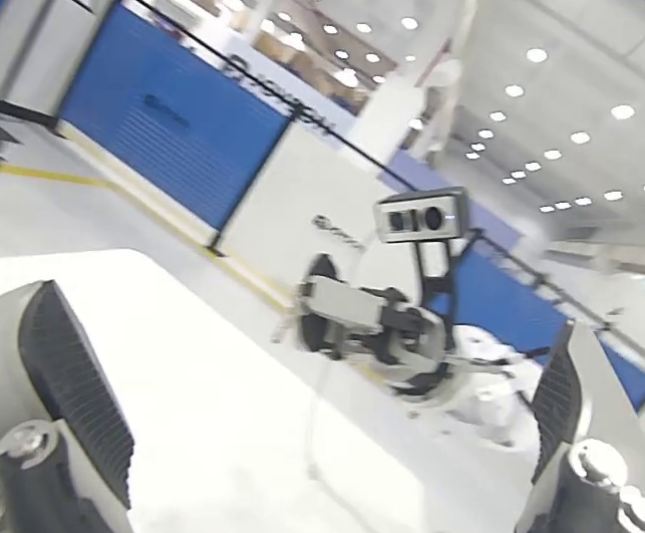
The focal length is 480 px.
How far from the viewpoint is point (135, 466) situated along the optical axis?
394 millimetres

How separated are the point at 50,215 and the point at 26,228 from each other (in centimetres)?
27.2

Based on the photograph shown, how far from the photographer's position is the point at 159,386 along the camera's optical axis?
51.0cm

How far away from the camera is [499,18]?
5.23 m

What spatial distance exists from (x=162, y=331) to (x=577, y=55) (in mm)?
5697

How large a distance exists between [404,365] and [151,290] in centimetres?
48.6

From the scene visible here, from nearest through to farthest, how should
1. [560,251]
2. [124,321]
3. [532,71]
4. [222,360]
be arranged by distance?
1. [124,321]
2. [222,360]
3. [532,71]
4. [560,251]

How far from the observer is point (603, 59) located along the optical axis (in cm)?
475.7

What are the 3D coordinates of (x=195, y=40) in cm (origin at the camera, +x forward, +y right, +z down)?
(333.6, -86.4, -152.9)

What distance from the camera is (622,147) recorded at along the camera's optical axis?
5.64 metres

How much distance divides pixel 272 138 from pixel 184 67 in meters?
0.77

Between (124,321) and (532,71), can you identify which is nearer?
(124,321)

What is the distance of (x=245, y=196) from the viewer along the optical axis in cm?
342.4

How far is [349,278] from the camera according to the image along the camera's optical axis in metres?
3.39

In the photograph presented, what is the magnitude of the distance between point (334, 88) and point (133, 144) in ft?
12.51

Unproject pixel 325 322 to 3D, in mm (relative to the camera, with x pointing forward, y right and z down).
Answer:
(325, 2, 38)

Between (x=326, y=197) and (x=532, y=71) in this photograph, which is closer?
(x=326, y=197)

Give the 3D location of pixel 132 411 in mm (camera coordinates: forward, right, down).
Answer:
(451, -182, 138)

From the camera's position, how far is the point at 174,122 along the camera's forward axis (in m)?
3.41

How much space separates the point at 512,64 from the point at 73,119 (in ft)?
15.52

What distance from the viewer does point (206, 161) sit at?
3416 mm

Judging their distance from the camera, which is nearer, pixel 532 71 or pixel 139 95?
pixel 139 95

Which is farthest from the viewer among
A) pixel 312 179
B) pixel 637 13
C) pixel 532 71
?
pixel 532 71
